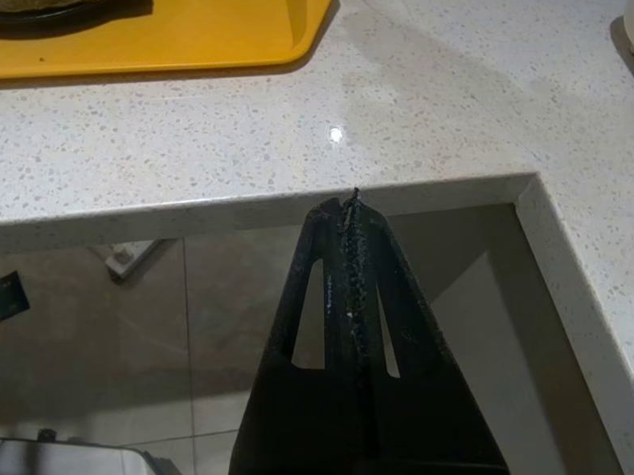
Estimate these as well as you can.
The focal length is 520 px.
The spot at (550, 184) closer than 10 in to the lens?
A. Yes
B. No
B. No
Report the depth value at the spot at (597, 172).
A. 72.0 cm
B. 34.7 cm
B. 34.7 cm
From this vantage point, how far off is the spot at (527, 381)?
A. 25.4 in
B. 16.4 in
B. 16.4 in
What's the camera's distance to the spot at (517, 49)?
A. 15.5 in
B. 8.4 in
A. 15.5 in
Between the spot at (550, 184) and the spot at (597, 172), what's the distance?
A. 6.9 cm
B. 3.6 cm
B. 3.6 cm
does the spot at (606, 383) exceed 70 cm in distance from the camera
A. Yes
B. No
B. No
